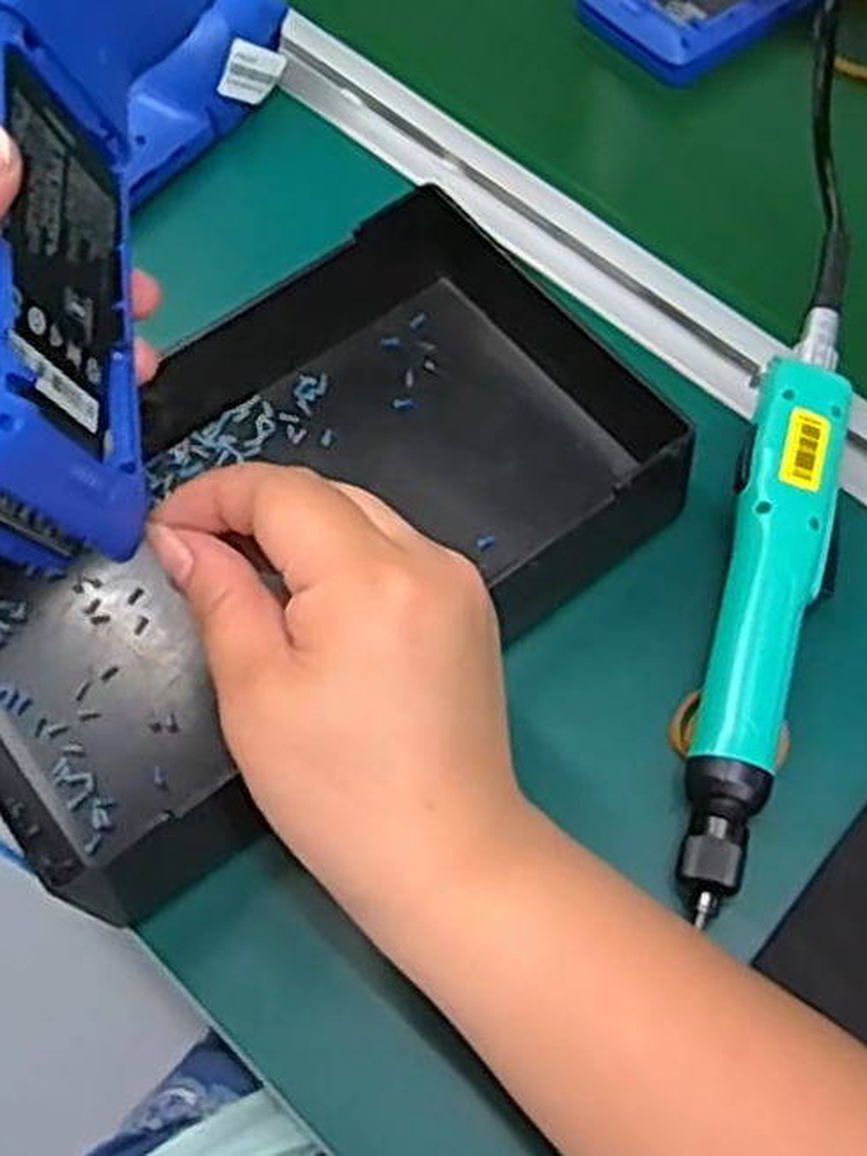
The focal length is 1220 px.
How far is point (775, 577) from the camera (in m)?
0.418
